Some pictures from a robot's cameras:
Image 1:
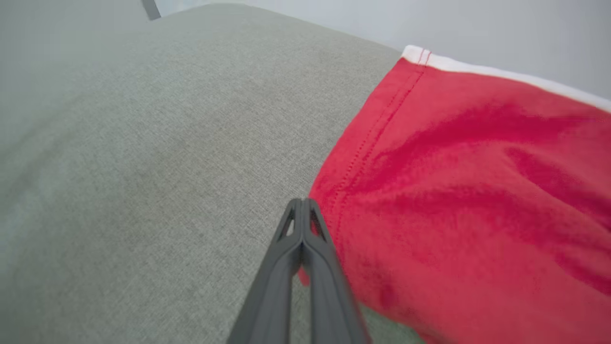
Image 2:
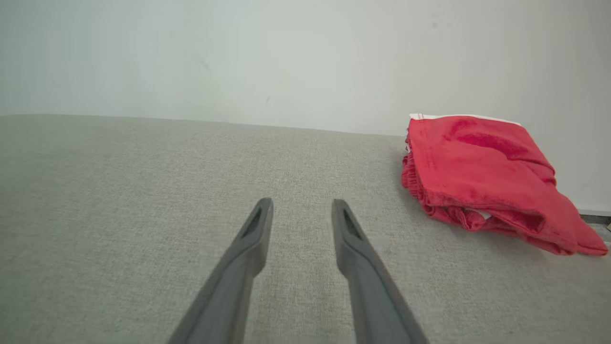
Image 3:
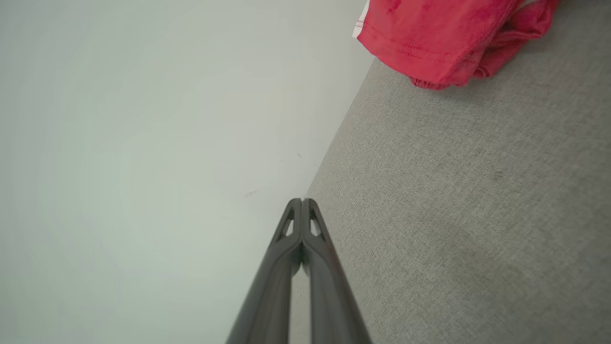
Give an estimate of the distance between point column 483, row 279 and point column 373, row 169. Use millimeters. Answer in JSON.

{"value_mm": 154}

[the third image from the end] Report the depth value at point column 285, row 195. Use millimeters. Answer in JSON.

{"value_mm": 144}

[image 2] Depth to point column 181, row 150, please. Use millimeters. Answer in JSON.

{"value_mm": 301}

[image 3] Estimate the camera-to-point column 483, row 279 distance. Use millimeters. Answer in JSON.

{"value_mm": 127}

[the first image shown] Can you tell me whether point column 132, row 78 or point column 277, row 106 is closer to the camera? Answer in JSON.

{"value": "point column 277, row 106"}

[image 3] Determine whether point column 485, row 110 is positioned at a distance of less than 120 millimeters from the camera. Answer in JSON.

{"value": false}

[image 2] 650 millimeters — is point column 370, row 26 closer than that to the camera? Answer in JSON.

{"value": true}

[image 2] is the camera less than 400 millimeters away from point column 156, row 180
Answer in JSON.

{"value": true}

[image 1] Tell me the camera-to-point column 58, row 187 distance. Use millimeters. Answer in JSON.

{"value_mm": 163}

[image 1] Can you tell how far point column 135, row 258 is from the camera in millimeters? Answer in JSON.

{"value_mm": 131}

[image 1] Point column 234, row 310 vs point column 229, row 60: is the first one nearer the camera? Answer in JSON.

{"value": true}

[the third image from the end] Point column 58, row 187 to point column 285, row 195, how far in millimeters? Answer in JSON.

{"value_mm": 167}

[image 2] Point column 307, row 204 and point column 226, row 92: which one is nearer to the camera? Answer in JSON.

{"value": "point column 307, row 204"}

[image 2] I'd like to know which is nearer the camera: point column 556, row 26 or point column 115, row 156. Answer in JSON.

{"value": "point column 115, row 156"}

